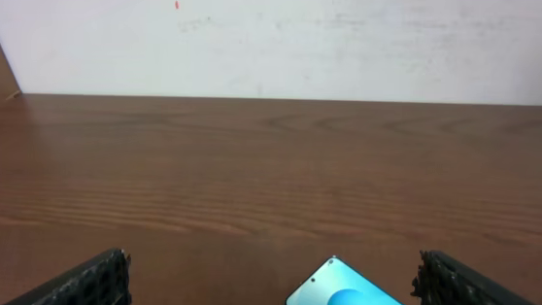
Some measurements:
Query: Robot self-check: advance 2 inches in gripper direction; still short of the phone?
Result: yes
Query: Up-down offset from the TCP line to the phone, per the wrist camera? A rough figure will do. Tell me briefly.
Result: Offset is 6 inches down.
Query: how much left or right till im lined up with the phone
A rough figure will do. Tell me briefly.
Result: Estimate: 2 inches right.
